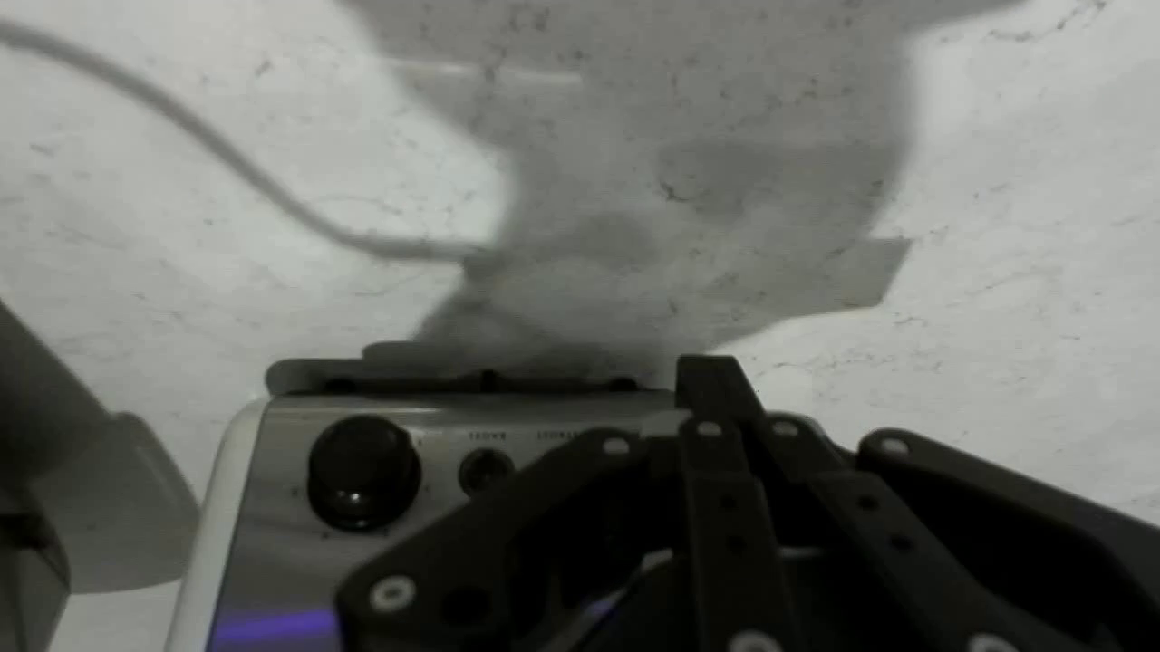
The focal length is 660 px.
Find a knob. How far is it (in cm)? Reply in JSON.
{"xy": [363, 471], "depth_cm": 16.4}
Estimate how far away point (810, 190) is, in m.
0.177
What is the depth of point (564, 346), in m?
0.222
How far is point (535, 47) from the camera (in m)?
0.138
